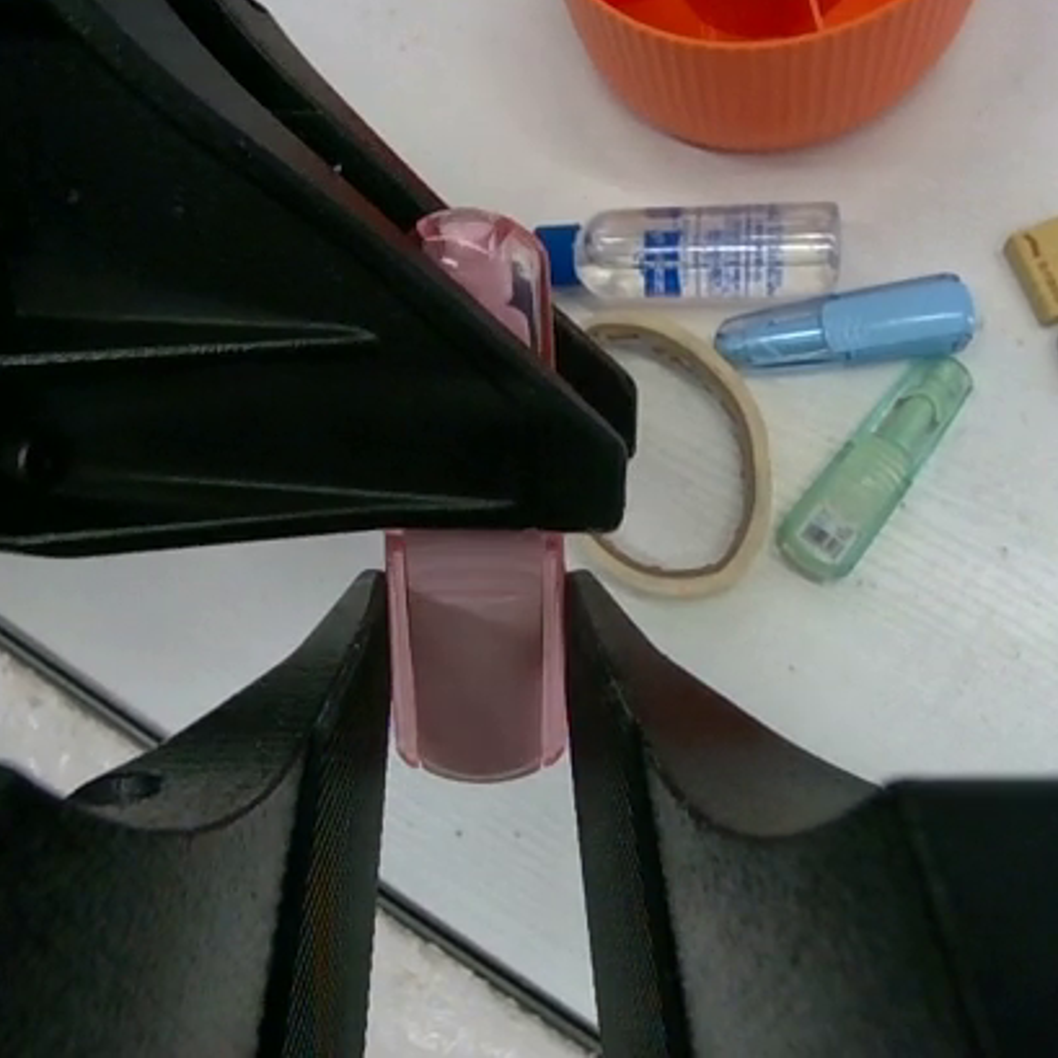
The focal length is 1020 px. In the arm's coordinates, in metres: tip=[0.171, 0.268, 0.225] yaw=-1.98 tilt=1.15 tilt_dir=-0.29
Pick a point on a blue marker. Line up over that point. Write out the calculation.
Blue marker: pixel (919, 319)
Where the gripper would land: (479, 575)
Gap right in the picture ≈ 0.096 m
Gap up in the picture ≈ 0.109 m
Picture right, in the arm's axes = (cos(yaw), sin(yaw)) = (cos(-1.98), sin(-1.98)) = (-0.398, -0.917)
Picture up, in the arm's axes = (-sin(yaw), cos(yaw)) = (0.917, -0.398)
Move = gap right · picture right + gap up · picture up = 0.096 · (-0.398, -0.917) + 0.109 · (0.917, -0.398) = (0.062, -0.131) m
Goal = tip + move = (0.171, 0.268) + (0.062, -0.131) = (0.233, 0.137) m
Length of the move = √(0.062² + (-0.131)²) = 0.145 m
Lined up before moving (within 0.02 m)? 0.145 ≥ 0.02, so no
